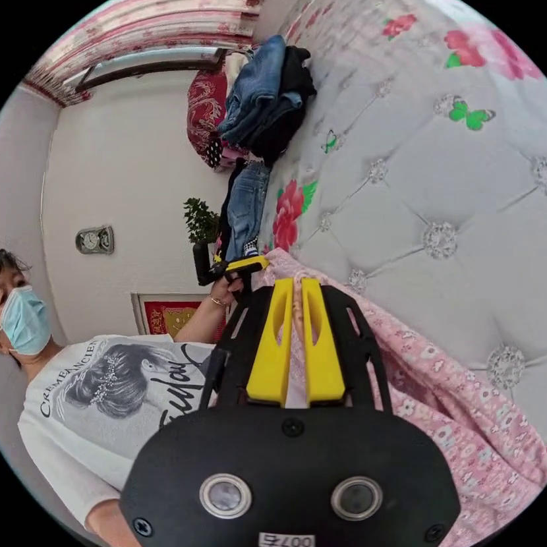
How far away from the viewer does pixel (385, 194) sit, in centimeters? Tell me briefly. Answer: I'd say 18.0 centimetres.
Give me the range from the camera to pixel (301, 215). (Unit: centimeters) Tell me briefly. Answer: About 38.4 centimetres from the camera.
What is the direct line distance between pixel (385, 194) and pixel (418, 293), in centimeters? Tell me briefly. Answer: Somewhere around 11.8 centimetres.
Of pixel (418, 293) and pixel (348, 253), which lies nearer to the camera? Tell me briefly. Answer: It looks like pixel (418, 293) is nearer.
